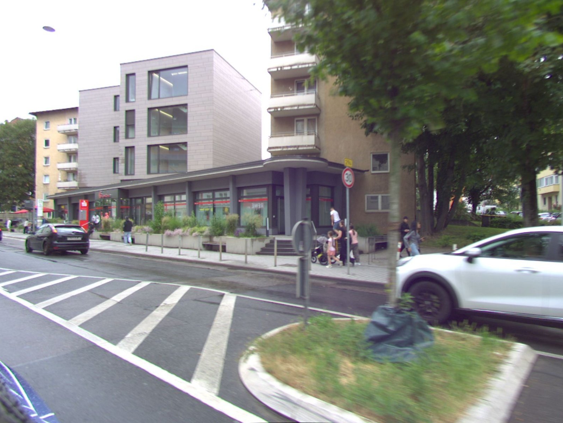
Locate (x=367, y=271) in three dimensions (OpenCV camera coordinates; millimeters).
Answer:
(2737, 1838, 10975)

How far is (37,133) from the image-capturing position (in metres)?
57.1

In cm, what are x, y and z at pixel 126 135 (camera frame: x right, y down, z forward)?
(-1532, -731, 3541)

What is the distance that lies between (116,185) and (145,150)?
481cm

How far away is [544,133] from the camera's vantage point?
8.72m

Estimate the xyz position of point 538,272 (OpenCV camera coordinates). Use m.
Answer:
(3.30, 0.76, 4.37)

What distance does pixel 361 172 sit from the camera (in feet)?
75.4

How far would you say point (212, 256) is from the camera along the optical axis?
16516mm

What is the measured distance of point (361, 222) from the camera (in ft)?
76.8

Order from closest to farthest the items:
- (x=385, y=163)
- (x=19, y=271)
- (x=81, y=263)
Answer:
(x=19, y=271) < (x=81, y=263) < (x=385, y=163)

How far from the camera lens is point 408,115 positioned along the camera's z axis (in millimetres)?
3485

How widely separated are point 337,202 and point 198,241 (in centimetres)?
909

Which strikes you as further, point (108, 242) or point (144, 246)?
point (108, 242)

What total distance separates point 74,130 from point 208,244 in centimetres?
4515

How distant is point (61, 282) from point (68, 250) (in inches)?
313

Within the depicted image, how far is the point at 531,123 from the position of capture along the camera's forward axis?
29.4 feet

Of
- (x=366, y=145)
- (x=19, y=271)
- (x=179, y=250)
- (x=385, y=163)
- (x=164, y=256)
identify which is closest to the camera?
(x=19, y=271)

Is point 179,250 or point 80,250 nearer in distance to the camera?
point 80,250

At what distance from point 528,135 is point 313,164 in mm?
11235

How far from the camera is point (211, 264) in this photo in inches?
534

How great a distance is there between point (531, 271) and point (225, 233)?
51.9ft

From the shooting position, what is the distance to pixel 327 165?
779 inches

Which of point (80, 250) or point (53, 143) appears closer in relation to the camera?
point (80, 250)
